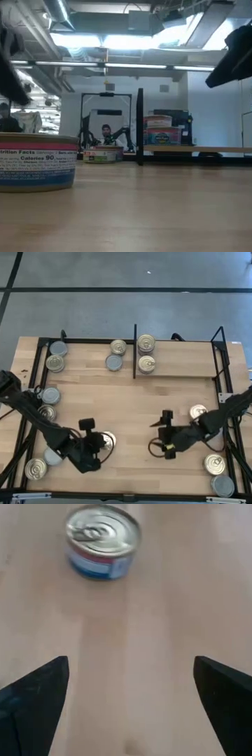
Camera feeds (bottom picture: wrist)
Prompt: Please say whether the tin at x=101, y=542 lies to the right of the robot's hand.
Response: No.

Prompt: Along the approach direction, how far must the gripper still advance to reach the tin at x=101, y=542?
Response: 16.9cm.

